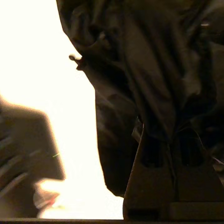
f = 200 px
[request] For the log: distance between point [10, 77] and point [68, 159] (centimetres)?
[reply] about 18.9 cm
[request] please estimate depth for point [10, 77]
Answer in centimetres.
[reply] about 37.7 cm
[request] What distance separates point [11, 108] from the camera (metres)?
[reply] about 0.419 m
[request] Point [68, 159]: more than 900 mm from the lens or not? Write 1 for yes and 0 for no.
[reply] 0
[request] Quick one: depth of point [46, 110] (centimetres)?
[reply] about 38.7 cm
